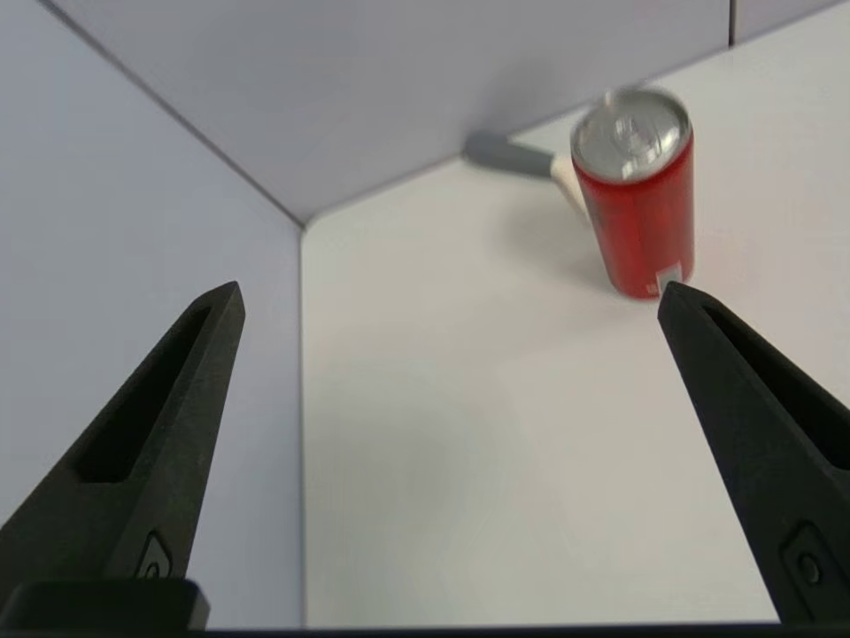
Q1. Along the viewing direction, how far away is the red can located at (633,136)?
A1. 11.2 inches.

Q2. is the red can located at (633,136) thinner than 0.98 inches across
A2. No.

